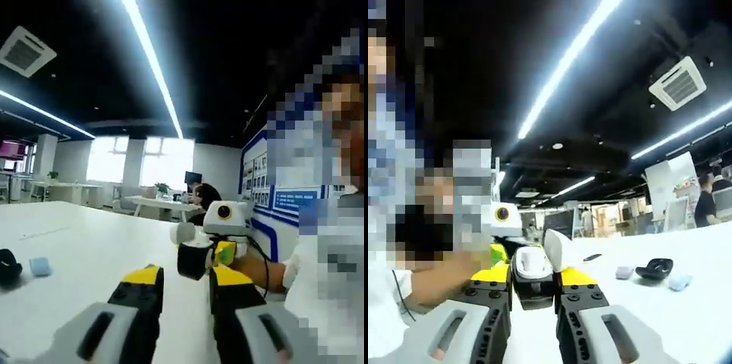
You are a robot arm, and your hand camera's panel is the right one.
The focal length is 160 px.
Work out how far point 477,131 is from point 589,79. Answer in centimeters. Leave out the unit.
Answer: 218.6
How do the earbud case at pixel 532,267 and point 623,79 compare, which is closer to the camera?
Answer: earbud case at pixel 532,267
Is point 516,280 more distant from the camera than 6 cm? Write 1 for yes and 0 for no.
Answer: 1
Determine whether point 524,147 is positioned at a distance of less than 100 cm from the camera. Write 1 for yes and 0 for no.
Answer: 0
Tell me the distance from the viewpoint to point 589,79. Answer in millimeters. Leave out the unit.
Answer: 1882
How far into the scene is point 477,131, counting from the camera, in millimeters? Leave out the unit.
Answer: 2766
